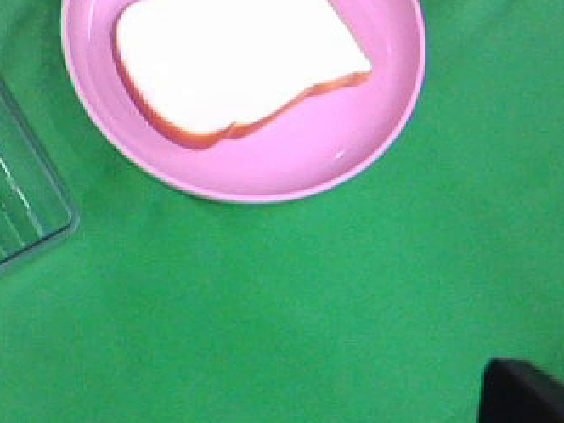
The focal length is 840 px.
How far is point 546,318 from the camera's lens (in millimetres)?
511

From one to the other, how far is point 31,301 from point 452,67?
29.5 centimetres

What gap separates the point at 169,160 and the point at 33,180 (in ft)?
0.250

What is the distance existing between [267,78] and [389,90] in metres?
0.077

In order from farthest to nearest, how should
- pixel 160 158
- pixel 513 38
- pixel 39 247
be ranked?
pixel 513 38 > pixel 160 158 > pixel 39 247

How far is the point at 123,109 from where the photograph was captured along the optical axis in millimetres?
473

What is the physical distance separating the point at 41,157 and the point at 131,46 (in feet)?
0.299

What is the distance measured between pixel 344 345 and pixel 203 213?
0.109m

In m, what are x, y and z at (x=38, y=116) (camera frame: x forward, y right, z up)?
(0.470, -0.139, 0.054)

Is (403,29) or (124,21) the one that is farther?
(403,29)

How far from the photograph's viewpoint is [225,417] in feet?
1.484

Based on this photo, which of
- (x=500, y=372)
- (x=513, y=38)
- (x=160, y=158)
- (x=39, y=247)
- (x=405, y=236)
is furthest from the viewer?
(x=513, y=38)

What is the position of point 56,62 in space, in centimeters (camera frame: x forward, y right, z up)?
(48.0, -13.1, 8.7)

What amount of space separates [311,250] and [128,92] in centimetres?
14.0

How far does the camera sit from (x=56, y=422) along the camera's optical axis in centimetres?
43.2

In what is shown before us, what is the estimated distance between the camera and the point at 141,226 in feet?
1.533

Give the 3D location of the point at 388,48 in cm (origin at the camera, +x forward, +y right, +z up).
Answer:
(51.6, 6.4, 9.9)

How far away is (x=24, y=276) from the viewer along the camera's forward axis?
17.57 inches

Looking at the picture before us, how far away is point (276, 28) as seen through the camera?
1.606 feet

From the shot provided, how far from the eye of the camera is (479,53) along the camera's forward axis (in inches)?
21.43

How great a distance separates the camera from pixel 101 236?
46.1cm

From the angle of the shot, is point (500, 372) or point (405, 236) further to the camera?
point (405, 236)

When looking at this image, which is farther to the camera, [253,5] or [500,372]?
[253,5]
